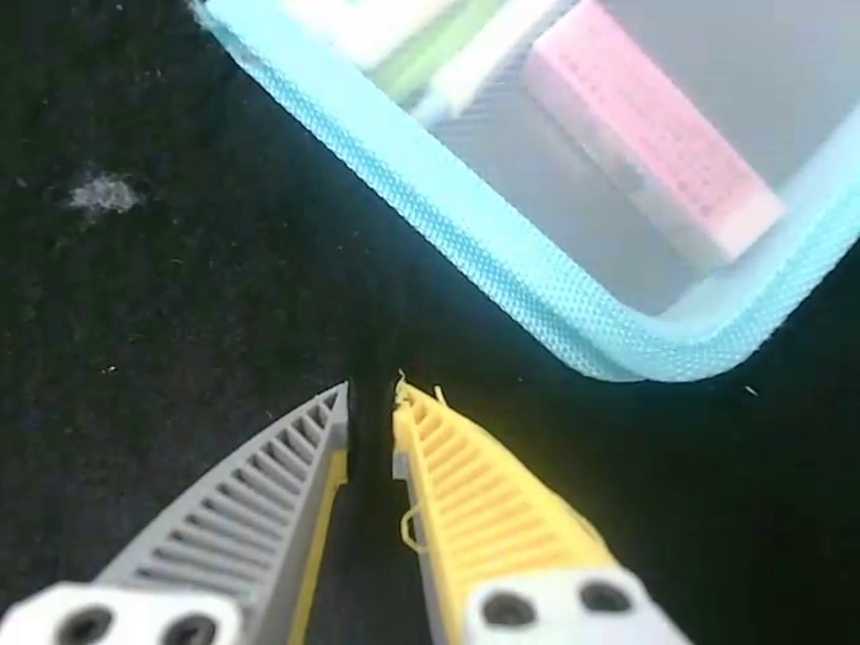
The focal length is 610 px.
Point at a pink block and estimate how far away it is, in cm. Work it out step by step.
Location: (652, 147)
Edges: (547, 31), (750, 245)
Span in the image = √((750 − 547)² + (245 − 31)²) = 295 px
True span ≈ 6.5 cm
Distance from the camera = focal length × true span ÷ span in the image = 610 × 6.5 ÷ 295 = 13.4 cm
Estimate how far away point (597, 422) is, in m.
0.142
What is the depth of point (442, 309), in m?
0.145
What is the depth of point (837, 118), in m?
0.145
